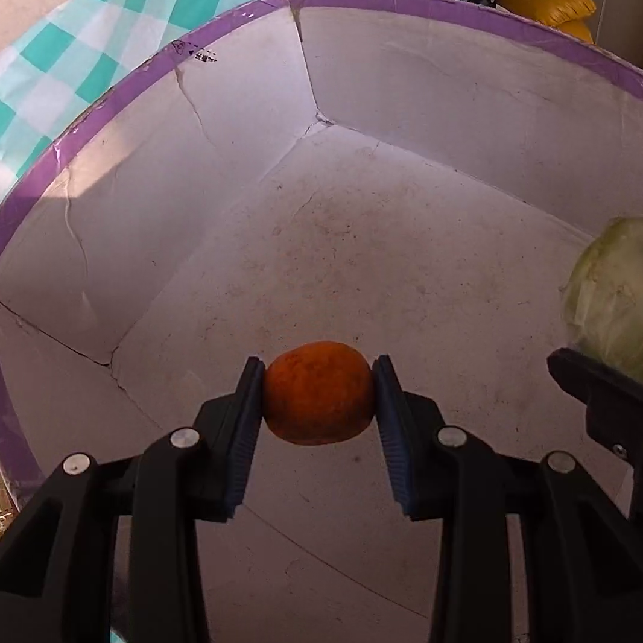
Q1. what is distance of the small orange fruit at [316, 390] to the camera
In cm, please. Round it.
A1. 10 centimetres

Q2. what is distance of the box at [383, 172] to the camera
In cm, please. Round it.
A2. 24 centimetres

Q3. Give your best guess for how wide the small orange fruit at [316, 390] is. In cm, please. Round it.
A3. 3 centimetres

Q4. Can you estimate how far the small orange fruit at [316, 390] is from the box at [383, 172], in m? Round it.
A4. 0.18 metres

